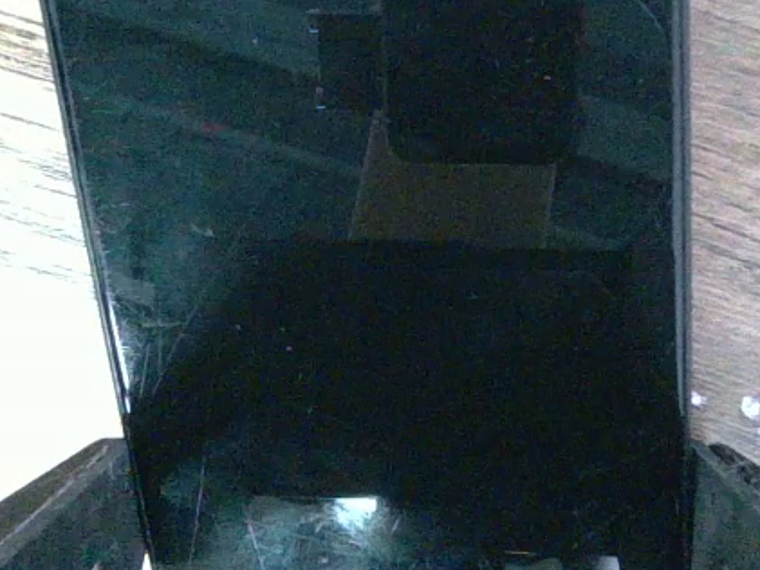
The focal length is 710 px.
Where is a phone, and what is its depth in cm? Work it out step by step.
Location: (365, 36)
Endpoints: (85, 231), (686, 228)
Size in pixels = sqrt((686 - 85)^2 + (231 - 228)^2) = 601 px
Real size: about 7.1 cm
Distance from the camera = focal length * real size / size in pixels = 710 * 7.1 / 601 = 8.4 cm
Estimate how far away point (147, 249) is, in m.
0.08
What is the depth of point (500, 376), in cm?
8.5
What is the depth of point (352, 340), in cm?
8.5
